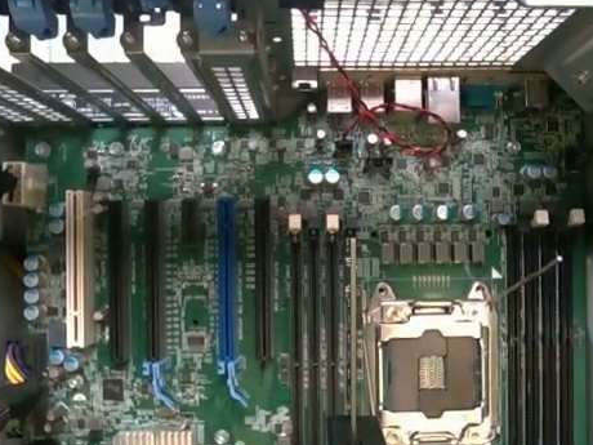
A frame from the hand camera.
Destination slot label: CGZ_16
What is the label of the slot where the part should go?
CGZ_16
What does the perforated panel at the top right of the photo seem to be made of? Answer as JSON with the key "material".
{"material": "metal"}
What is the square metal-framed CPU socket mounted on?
The CPU socket is mounted on the green motherboard.
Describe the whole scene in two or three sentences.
The photo looks down into an open computer case with a green motherboard inside. A metal-framed CPU socket sits between banks of dark memory slots, with a row of expansion slots to the left. Metal slot covers and a perforated panel run along the top, and a thin red and black wire loops over the board.
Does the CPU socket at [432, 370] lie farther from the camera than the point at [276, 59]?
yes
